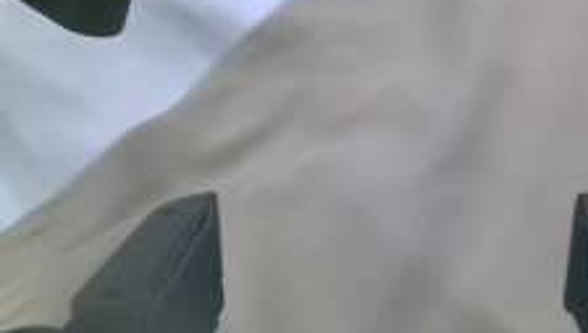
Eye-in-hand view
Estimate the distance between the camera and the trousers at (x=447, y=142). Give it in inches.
Roughly 7.3 inches.
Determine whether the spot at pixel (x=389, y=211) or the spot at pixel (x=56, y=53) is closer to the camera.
The spot at pixel (x=389, y=211).
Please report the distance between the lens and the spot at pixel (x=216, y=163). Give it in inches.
Roughly 8.0 inches.
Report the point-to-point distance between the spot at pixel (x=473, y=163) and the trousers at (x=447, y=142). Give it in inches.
Roughly 0.5 inches.
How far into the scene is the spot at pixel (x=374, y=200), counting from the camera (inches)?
Roughly 7.0 inches.
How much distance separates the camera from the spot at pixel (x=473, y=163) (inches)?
Roughly 7.0 inches.
